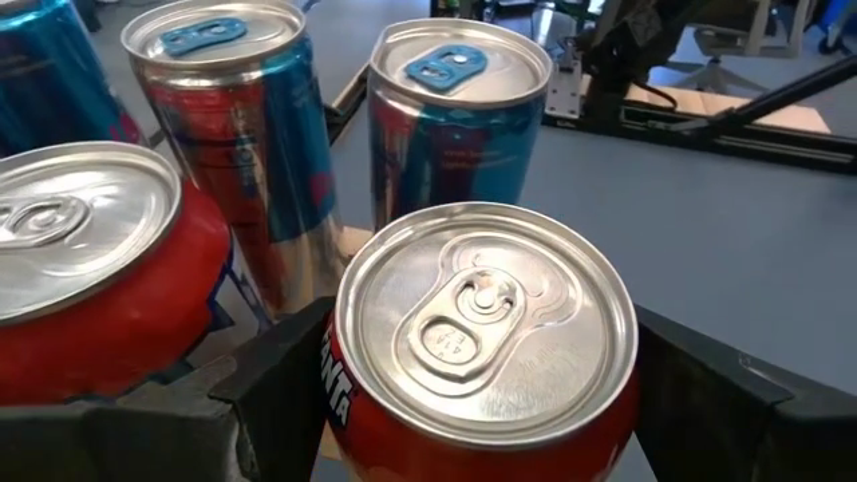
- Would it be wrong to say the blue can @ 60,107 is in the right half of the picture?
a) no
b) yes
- b) yes
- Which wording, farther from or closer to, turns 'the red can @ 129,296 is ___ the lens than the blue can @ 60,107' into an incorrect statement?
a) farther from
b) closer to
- a) farther from
